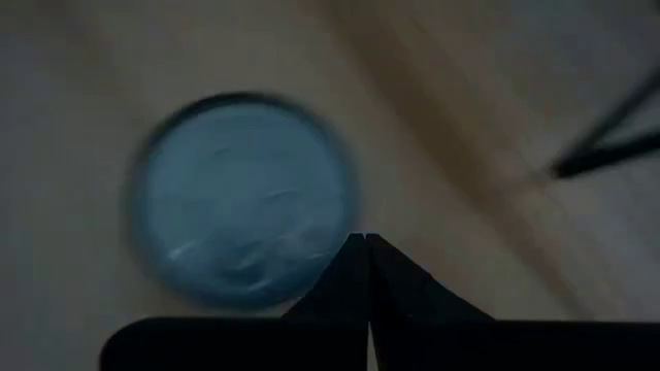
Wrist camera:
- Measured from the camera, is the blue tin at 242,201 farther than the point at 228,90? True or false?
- false
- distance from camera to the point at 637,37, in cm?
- about 24.6 cm
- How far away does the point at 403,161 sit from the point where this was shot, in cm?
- about 18.1 cm
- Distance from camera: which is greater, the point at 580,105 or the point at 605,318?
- the point at 580,105
